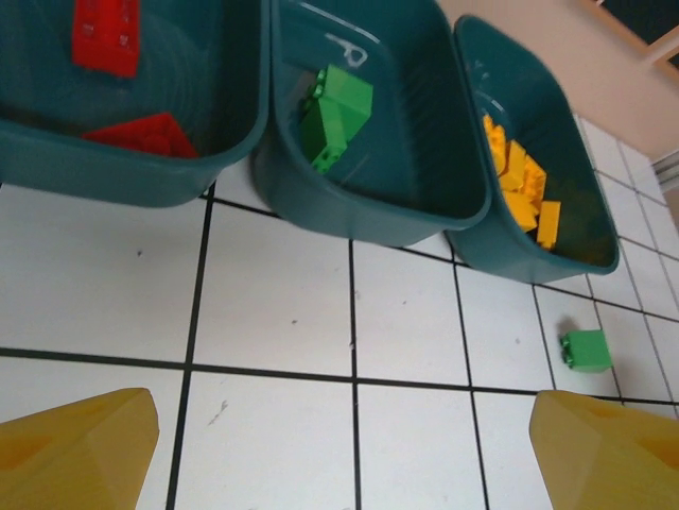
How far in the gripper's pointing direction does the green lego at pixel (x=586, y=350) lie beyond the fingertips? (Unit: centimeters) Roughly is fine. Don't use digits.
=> twenty-two centimetres
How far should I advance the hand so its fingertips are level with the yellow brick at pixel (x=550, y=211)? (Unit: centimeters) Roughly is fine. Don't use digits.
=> thirty centimetres
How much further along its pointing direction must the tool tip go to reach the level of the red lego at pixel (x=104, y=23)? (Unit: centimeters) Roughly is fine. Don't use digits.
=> twenty centimetres
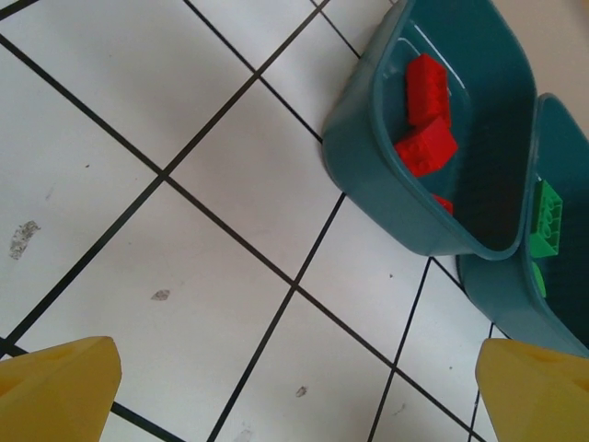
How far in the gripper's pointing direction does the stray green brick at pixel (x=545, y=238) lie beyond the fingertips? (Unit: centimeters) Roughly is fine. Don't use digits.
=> twenty centimetres
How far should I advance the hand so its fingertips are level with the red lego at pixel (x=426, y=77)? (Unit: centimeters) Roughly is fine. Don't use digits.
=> twenty-seven centimetres
